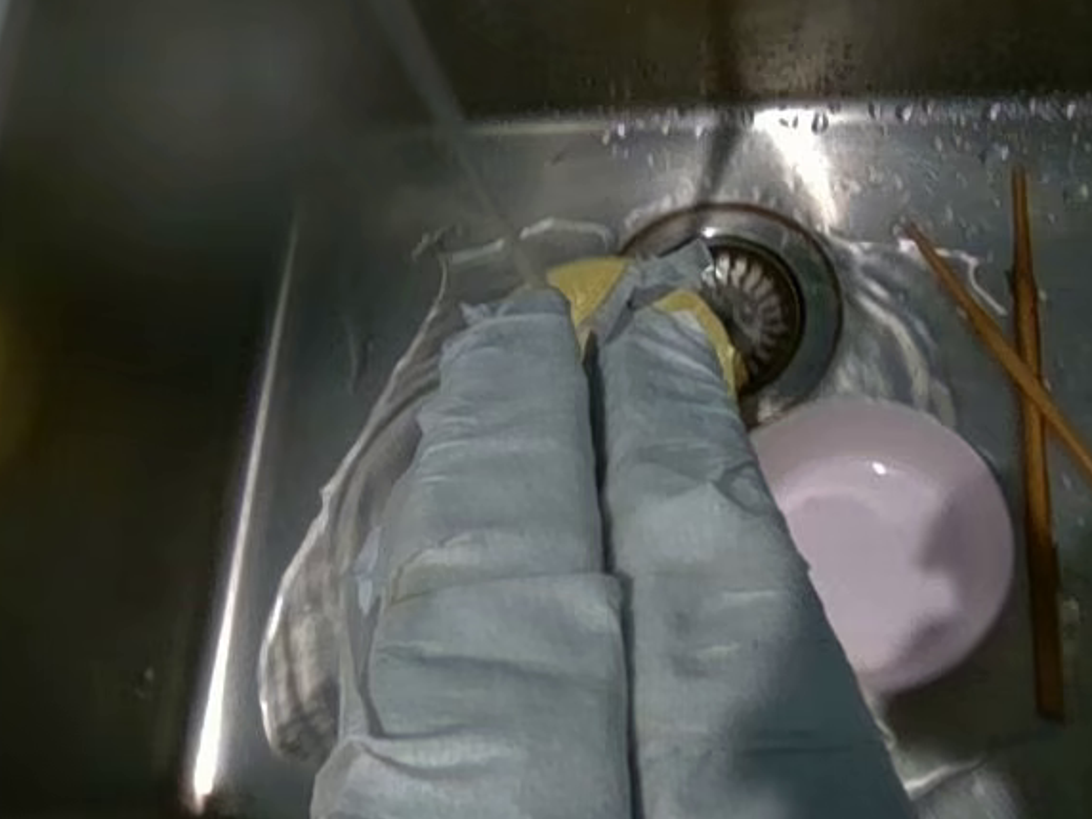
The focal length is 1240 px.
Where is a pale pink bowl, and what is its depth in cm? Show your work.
Location: (881, 480)
Edge pixels: (846, 400), (961, 660)
Span in pixels = sqrt((961 - 846)^2 + (660 - 400)^2) = 284 px
Real span ≈ 11.7 cm
Distance from the camera = focal length * real span / span in pixels = 1240 * 11.7 / 284 = 51.1 cm
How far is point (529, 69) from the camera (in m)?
0.601
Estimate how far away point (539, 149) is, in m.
0.633
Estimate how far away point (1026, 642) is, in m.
0.498
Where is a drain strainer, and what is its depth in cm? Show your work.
Location: (770, 289)
Edge pixels: (693, 208), (820, 381)
Span in pixels = sqrt((820 - 693)^2 + (381 - 208)^2) = 215 px
Real span ≈ 10.4 cm
Distance from the camera = focal length * real span / span in pixels = 1240 * 10.4 / 215 = 60.0 cm
